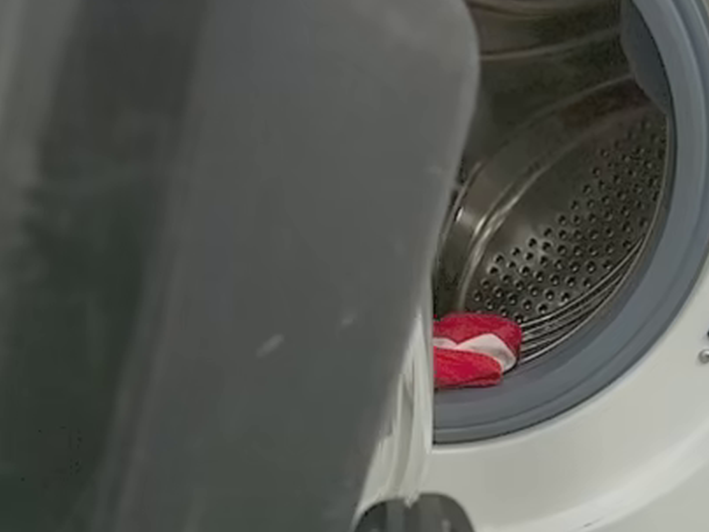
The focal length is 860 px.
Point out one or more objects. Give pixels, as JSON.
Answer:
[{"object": "dark door", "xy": [155, 281]}]

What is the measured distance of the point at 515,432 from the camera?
1.704ft

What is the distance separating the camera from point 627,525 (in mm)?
502

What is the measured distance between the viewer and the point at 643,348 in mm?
487

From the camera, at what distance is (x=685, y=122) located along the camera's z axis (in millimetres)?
448

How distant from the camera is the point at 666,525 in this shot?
1.637ft

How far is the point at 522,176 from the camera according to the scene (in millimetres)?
777
